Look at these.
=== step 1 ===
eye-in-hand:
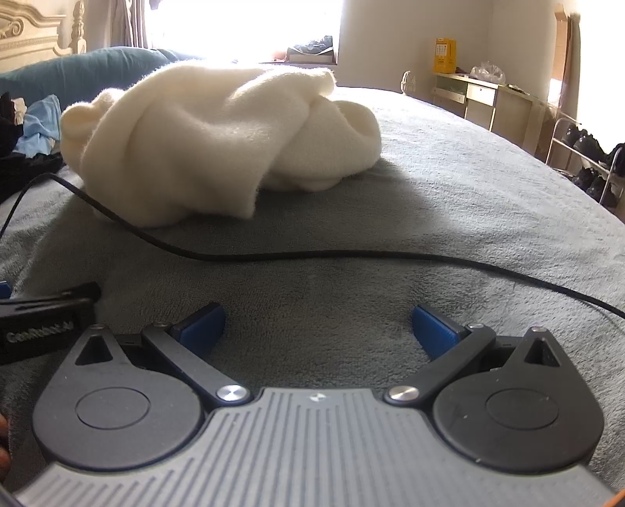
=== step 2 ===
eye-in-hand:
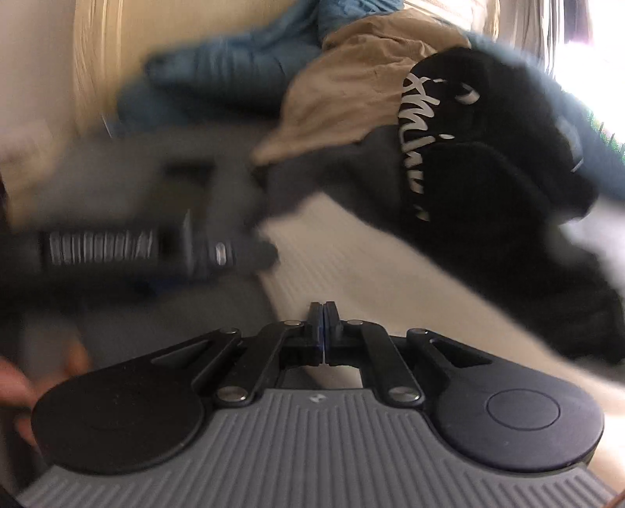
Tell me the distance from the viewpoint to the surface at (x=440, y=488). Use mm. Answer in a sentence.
Seen from the camera, the surface at (x=440, y=488) lies at a depth of 34 mm.
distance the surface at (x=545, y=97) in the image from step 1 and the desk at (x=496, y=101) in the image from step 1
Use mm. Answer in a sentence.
The straight-line distance between the surface at (x=545, y=97) in the image from step 1 and the desk at (x=496, y=101) in the image from step 1 is 533 mm.
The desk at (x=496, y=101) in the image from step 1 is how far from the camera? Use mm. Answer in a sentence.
As far as I can tell, the desk at (x=496, y=101) in the image from step 1 is 1067 mm from the camera.
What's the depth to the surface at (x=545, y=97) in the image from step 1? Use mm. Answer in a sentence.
The distance between the lens and the surface at (x=545, y=97) in the image from step 1 is 1142 mm.
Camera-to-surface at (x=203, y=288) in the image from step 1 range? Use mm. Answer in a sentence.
Along the camera's viewing axis, the surface at (x=203, y=288) in the image from step 1 is 148 mm out.
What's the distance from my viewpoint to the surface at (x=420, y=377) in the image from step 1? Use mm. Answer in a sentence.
The surface at (x=420, y=377) in the image from step 1 has a depth from the camera of 68 mm.
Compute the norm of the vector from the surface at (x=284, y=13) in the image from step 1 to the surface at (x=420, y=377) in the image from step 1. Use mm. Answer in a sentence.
Measured point to point, the surface at (x=284, y=13) in the image from step 1 and the surface at (x=420, y=377) in the image from step 1 are 2513 mm apart.
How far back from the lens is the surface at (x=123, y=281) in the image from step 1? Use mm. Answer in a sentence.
The surface at (x=123, y=281) in the image from step 1 has a depth from the camera of 145 mm.
